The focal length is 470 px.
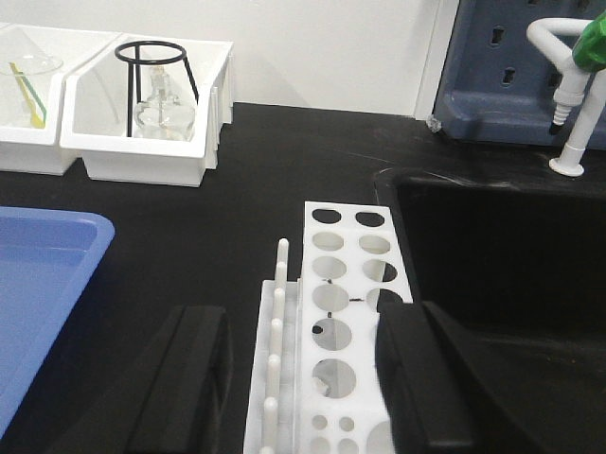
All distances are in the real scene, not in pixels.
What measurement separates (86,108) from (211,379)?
0.519 meters

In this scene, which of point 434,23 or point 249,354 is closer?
point 249,354

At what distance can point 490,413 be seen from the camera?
0.247ft

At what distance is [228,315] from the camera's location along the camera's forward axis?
0.398 m

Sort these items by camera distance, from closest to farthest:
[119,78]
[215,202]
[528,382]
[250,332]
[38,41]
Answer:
[528,382] → [250,332] → [215,202] → [119,78] → [38,41]

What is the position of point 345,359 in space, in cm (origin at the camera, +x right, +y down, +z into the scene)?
(2.4, 7.9, 25.3)

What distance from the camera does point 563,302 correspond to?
695 millimetres

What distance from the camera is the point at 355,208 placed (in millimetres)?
369

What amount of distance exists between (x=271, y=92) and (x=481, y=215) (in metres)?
0.378

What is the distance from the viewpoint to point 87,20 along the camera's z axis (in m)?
0.712

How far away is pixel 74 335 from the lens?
37.2cm

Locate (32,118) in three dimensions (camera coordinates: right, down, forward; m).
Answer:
(-0.345, -0.123, 0.606)

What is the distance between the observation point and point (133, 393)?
0.082 m

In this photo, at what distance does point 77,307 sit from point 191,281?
0.311ft

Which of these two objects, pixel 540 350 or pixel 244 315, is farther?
pixel 540 350

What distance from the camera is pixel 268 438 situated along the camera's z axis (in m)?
0.249

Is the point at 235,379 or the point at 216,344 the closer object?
the point at 216,344

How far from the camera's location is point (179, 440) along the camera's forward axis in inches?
2.83

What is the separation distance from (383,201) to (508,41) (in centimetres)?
32.7

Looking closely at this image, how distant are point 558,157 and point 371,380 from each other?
1.840 feet

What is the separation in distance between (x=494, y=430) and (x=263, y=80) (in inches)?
28.69

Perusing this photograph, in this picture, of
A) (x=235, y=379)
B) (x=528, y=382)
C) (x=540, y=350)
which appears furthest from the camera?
(x=540, y=350)

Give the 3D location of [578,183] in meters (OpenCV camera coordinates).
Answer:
(0.364, -0.041, 0.622)
